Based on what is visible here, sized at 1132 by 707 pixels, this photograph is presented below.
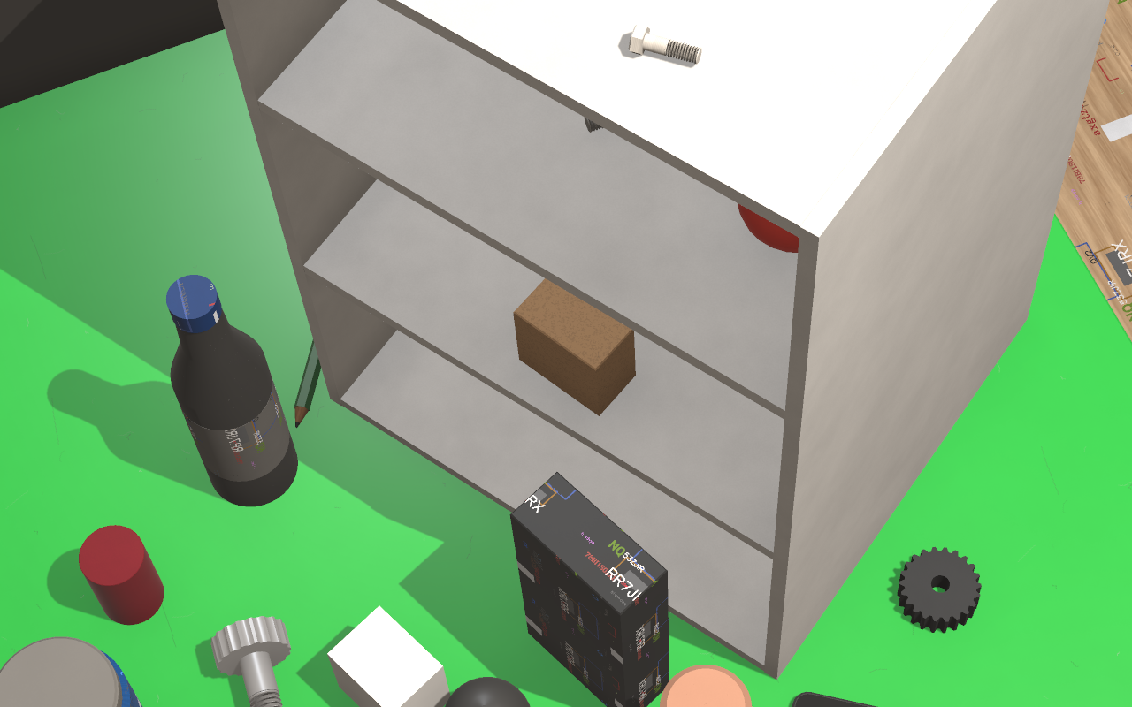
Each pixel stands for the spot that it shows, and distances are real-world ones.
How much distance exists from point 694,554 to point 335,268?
30.3 centimetres

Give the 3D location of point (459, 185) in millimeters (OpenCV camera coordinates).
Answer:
(-57, -89, 1284)

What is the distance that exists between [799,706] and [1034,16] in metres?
0.514

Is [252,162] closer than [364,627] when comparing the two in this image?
No

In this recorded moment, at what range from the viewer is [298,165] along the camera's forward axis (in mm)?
1398

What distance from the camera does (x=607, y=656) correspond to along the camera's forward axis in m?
1.444

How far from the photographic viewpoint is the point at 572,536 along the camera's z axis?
4.540ft

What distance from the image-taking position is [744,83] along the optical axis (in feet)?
3.582

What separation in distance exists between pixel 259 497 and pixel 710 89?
610 millimetres

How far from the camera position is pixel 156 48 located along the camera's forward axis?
5.838ft

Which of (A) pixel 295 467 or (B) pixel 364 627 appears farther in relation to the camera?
(A) pixel 295 467

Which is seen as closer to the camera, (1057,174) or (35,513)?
(1057,174)

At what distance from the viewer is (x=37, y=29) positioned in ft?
5.613

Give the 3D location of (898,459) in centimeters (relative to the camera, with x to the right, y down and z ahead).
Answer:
(20.6, 6.6, 150.2)

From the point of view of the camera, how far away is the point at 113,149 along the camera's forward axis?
1.746 meters

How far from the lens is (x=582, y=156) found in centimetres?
128.9

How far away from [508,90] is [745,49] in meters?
0.239
